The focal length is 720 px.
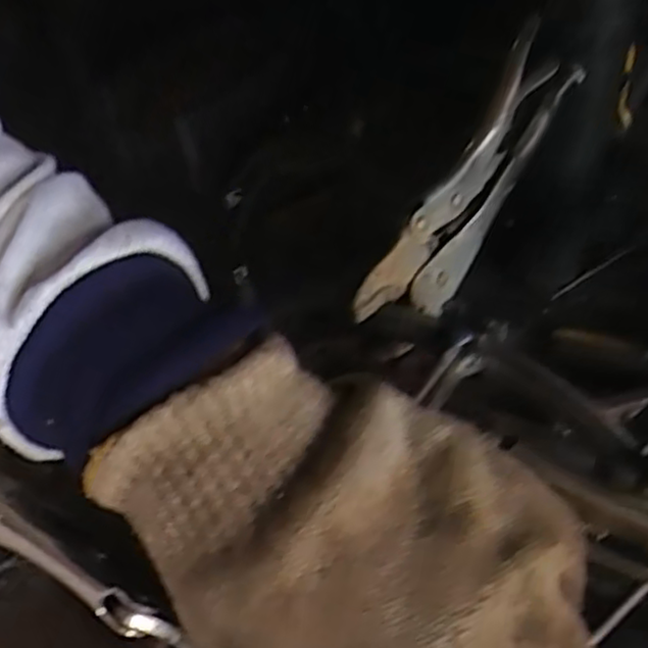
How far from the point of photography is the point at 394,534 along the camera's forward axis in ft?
0.611

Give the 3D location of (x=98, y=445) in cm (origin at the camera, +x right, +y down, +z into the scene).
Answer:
(-6.2, 3.3, 19.9)

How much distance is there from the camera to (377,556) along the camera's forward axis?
7.19 inches

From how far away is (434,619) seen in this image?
0.174 metres

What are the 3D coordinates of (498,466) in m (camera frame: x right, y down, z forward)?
(0.051, 0.042, 0.207)

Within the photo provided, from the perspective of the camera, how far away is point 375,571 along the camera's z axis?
0.593 ft

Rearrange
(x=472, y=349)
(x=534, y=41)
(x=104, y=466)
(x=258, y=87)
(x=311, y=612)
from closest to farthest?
(x=311, y=612) < (x=104, y=466) < (x=472, y=349) < (x=534, y=41) < (x=258, y=87)

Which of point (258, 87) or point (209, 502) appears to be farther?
point (258, 87)

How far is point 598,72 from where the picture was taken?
15.03 inches

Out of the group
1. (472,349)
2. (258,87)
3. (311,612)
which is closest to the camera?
(311,612)

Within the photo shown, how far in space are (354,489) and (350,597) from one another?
0.027m

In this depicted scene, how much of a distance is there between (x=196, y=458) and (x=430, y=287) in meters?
0.163

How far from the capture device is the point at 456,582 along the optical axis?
0.179 metres

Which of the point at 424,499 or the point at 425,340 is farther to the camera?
the point at 425,340

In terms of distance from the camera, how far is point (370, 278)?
0.981 feet

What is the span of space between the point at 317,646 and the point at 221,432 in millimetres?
60

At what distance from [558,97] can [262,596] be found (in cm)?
28.1

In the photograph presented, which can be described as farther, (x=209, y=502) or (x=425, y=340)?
(x=425, y=340)

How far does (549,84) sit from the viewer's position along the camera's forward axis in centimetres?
34.7

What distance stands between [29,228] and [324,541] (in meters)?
0.128

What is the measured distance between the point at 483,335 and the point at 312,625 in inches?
5.38

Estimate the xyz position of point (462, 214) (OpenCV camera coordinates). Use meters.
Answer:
(0.062, -0.049, 0.324)

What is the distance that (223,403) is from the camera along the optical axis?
0.196m
